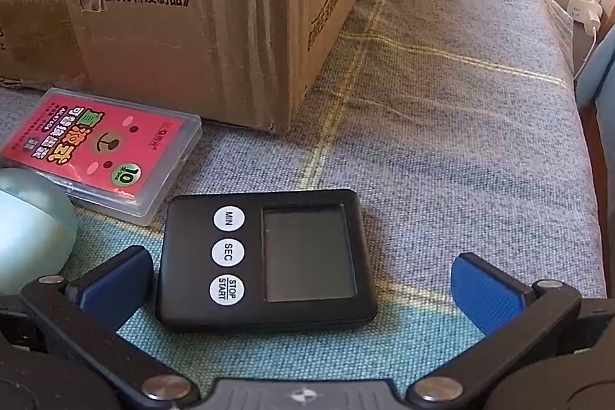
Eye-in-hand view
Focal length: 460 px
Would the gripper, opening to 3 cm, be too small for the black digital timer at (258, 260)?
A: No B: Yes
=> B: Yes
Image-space vertical direction needed to move the black digital timer at (258, 260) onto the cardboard box at (224, 28): up or down?
A: down B: up
=> B: up
